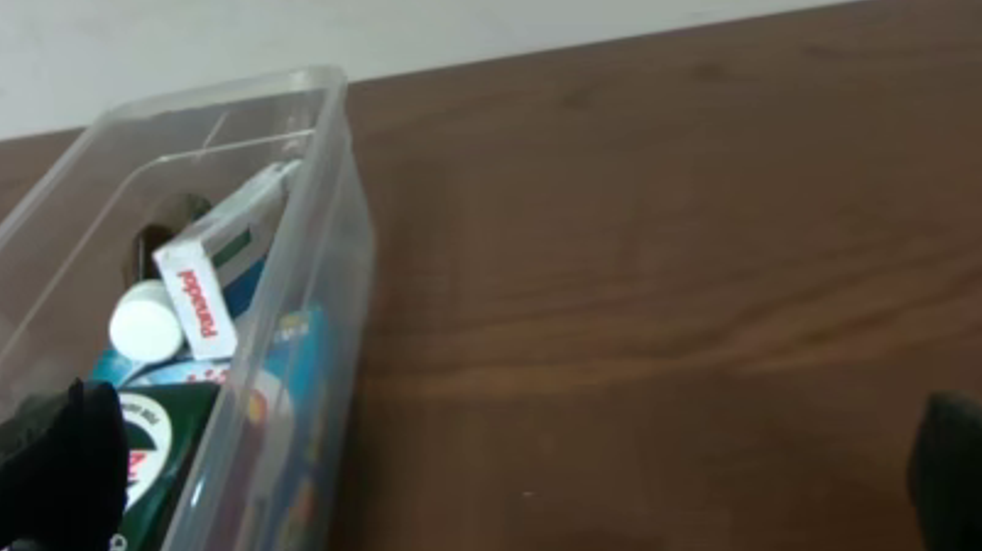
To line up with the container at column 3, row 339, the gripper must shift left.
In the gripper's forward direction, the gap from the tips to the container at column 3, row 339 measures 7 in.
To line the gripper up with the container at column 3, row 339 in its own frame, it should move 8 in left and 5 in down.
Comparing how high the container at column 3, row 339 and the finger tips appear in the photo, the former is higher.
